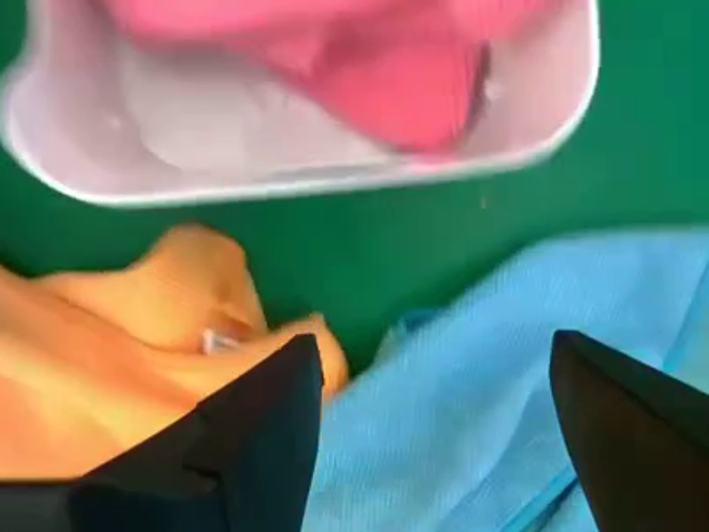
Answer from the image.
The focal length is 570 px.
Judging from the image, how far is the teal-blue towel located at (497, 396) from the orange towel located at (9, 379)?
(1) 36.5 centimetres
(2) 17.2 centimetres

(2) 17.2 centimetres

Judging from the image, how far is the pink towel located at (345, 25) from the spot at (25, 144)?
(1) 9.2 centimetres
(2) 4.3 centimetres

(1) 9.2 centimetres

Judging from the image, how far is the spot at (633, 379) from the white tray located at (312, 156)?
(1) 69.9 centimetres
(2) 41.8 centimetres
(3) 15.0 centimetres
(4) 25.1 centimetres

(3) 15.0 centimetres

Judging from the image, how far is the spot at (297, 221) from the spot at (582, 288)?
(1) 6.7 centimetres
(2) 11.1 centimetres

(2) 11.1 centimetres

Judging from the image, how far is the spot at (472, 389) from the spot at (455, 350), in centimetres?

1.8 centimetres

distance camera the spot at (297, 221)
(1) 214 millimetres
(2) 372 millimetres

(1) 214 millimetres

